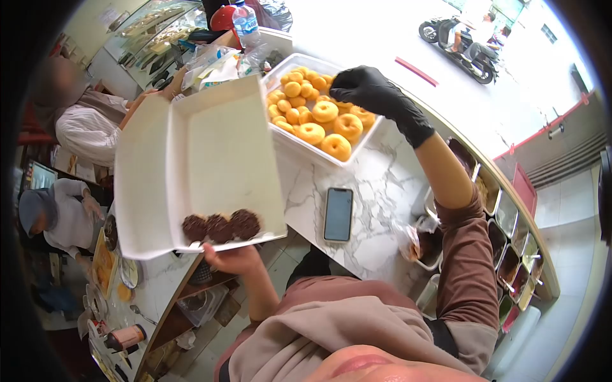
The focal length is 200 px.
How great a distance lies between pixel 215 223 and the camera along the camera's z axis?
0.29 meters

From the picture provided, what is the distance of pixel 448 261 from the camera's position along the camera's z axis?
0.23 meters

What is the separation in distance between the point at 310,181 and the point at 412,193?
0.32 m

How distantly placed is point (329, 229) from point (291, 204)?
0.13 m

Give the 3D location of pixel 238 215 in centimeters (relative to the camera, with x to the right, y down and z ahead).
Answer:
(-11.7, 3.0, 29.3)

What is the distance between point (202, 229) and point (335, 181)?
385 millimetres

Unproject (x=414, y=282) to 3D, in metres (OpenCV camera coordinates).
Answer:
(0.312, 0.266, 0.510)

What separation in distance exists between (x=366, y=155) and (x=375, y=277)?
360 millimetres

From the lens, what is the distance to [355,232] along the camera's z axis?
53.5 cm

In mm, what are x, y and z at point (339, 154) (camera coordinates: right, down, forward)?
(61, -97, 445)

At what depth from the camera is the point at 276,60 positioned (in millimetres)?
635

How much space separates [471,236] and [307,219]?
413 mm

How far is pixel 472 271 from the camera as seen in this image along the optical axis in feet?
0.60

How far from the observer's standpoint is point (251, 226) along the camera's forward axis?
295mm

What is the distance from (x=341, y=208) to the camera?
53.5 centimetres

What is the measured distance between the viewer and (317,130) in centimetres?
47.2

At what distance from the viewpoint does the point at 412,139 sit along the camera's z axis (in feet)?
0.72
